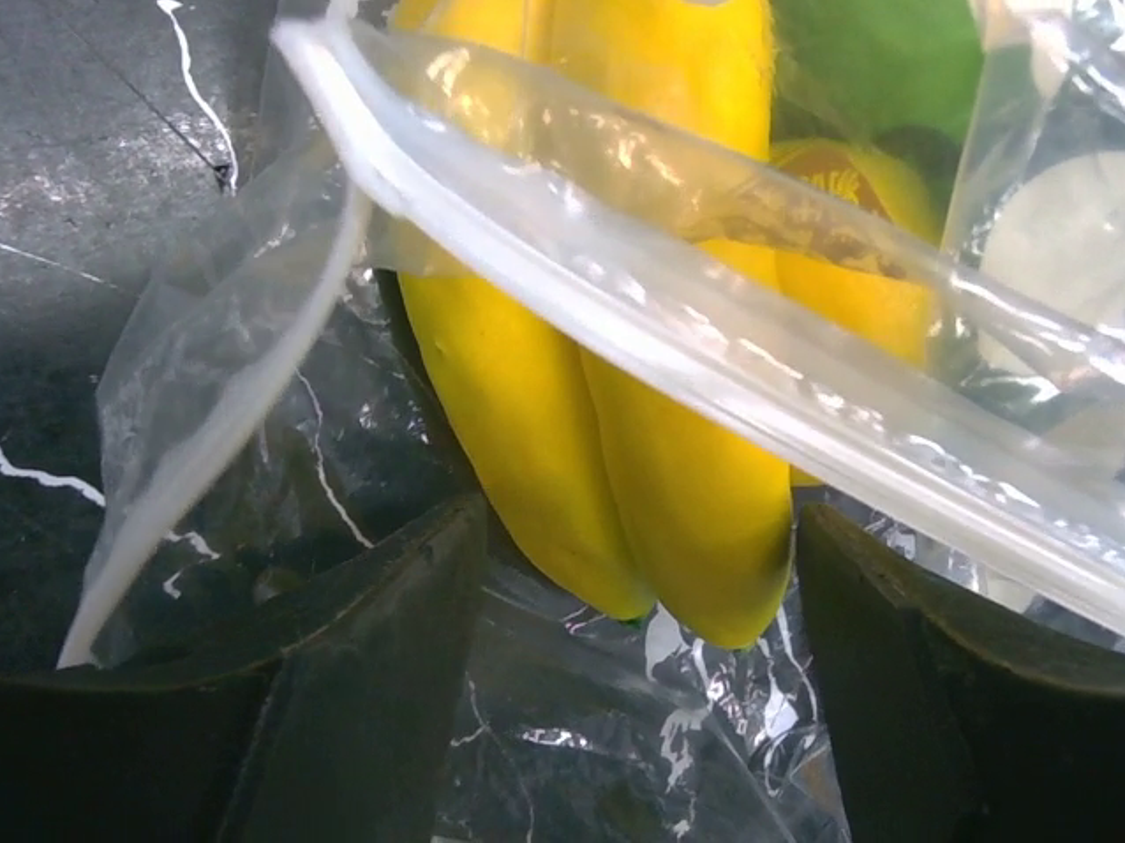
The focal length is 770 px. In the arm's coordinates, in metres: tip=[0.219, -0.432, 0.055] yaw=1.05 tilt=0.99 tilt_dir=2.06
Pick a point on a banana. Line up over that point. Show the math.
Banana: at (670, 53)
Spot straight below the gripper: (637, 517)
Error right in the image ~ -0.018 m, after correcting for the viewing angle (in raw pixels, the point is right of the landing spot)
Error up in the image ~ 0.074 m
Image right, in the arm's axes = (cos(yaw), sin(yaw)) = (cos(1.05), sin(1.05)) = (0.498, 0.867)
Image up, in the arm's axes = (-sin(yaw), cos(yaw)) = (-0.867, 0.498)
Move = error right * image right + error up * image up = -0.018 * (0.498, 0.867) + 0.074 * (-0.867, 0.498) = (-0.073, 0.021) m
Target = tip + move = (0.219, -0.432) + (-0.073, 0.021) = (0.146, -0.411) m
Length of the move = sqrt((-0.073)**2 + 0.021**2) = 0.076 m
Lined up before moving (within 0.02 m)? 0.076 >= 0.02, so no
